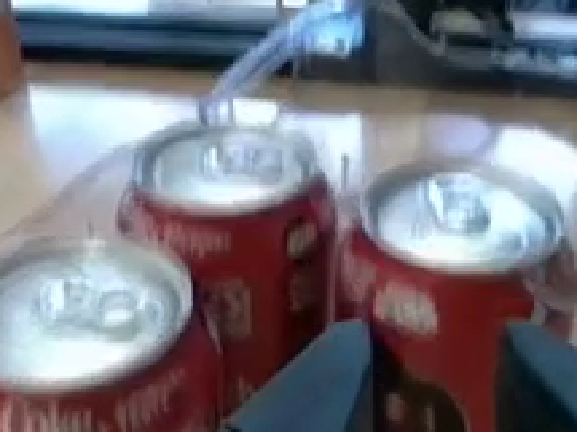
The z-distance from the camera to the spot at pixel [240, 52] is 62.4 cm.
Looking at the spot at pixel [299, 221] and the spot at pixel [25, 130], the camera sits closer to the spot at pixel [299, 221].
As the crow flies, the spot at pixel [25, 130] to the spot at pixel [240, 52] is 16.1 cm.
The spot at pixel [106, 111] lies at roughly 57.6 cm from the camera.
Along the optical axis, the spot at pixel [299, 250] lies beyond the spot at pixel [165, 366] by 5.3 cm.
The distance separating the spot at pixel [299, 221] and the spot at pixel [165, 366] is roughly 6.6 cm.
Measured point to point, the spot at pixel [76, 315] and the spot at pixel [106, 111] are 40.5 cm apart.
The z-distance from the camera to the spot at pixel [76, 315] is 18.8 cm.
